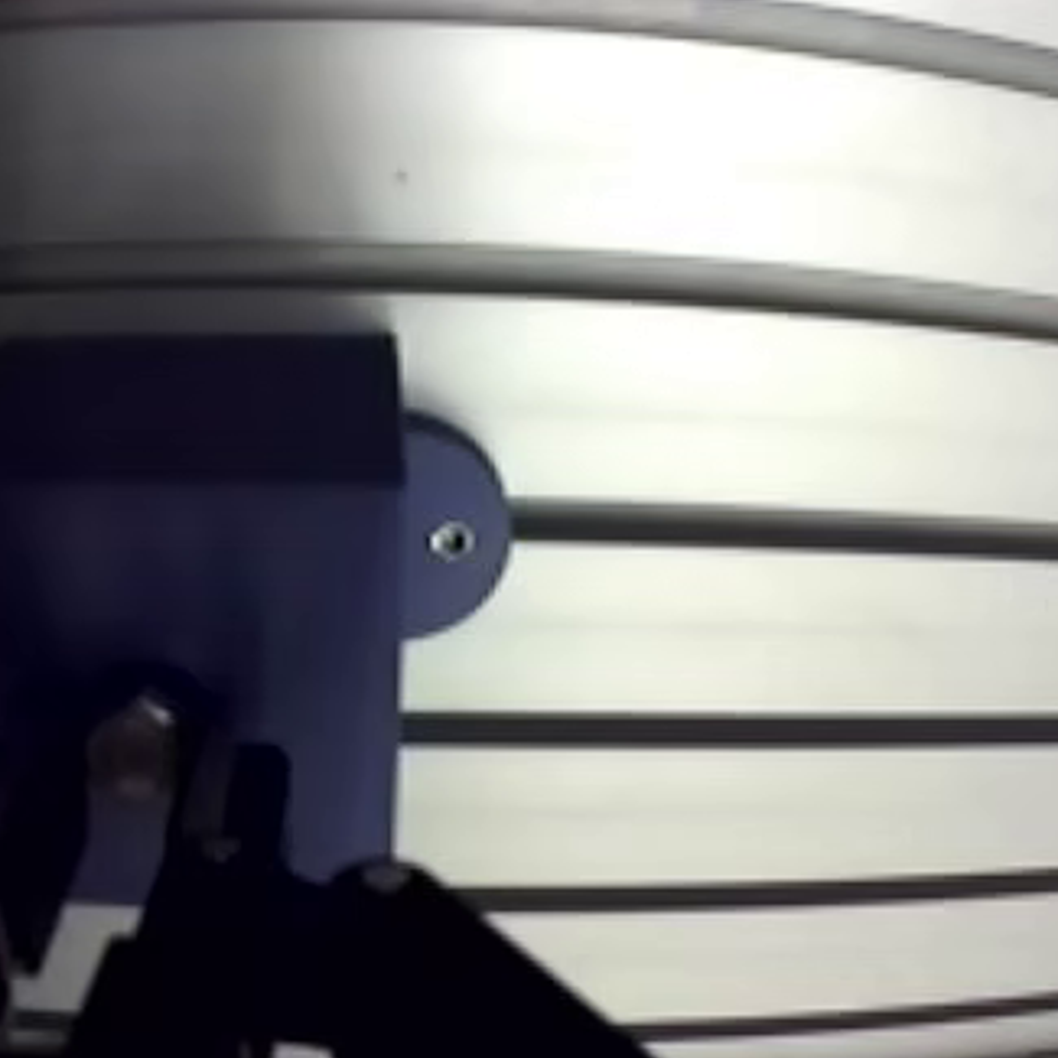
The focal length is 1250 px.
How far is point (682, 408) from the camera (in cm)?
23.0
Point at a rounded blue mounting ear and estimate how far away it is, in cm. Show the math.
Location: (457, 532)
Endpoints: (455, 431), (455, 620)
Span in pixels = 620 - 431 = 189 px
Physical span ~ 3.7 cm
Distance = focal length * physical span / span in pixels = 1250 * 3.7 / 189 = 24.5 cm
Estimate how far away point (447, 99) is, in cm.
20.1
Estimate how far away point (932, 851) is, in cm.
28.7
